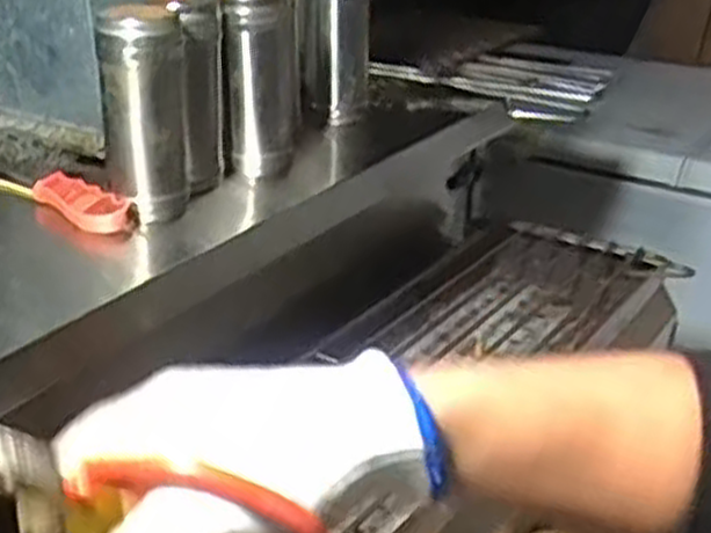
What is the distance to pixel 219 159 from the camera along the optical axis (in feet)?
2.573

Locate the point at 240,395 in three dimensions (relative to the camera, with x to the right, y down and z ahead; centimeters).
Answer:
(-4.7, 5.3, 38.0)

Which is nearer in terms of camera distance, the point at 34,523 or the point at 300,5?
the point at 34,523

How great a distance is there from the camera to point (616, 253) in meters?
1.175

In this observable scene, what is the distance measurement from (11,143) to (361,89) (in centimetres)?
34.2

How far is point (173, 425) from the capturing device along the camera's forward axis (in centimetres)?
37.3

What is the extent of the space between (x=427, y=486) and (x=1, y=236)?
41.9 cm

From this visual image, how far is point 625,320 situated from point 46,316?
0.792 meters

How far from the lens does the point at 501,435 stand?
37.3 centimetres

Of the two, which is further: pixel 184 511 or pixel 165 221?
pixel 165 221

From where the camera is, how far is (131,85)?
26.19 inches

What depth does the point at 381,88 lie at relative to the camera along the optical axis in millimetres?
1054

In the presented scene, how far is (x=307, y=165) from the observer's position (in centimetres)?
92.7

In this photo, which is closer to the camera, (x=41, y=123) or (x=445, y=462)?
(x=445, y=462)

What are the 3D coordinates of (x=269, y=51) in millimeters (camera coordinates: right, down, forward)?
(-72, -178, 785)

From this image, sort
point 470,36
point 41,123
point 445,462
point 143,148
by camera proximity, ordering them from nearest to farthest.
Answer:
point 445,462 < point 143,148 < point 41,123 < point 470,36

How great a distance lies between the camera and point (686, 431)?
0.390m

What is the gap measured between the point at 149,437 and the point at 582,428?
0.569 feet

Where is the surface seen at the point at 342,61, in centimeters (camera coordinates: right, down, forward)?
(-1.4, -19.7, 92.1)

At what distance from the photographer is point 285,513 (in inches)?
12.84

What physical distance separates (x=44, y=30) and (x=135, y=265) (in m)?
0.250

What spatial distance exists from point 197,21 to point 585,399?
1.490ft

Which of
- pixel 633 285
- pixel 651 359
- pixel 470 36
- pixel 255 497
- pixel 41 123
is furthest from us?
pixel 470 36
